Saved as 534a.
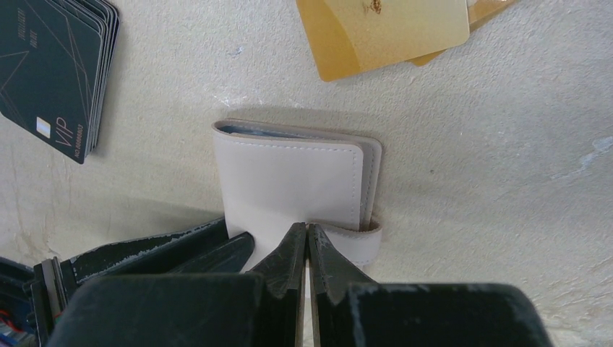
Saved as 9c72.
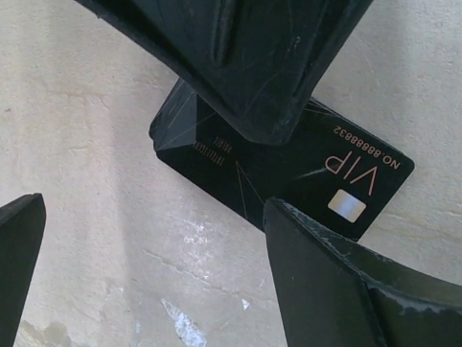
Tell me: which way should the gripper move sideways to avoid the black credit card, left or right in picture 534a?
right
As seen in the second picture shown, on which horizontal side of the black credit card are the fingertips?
left
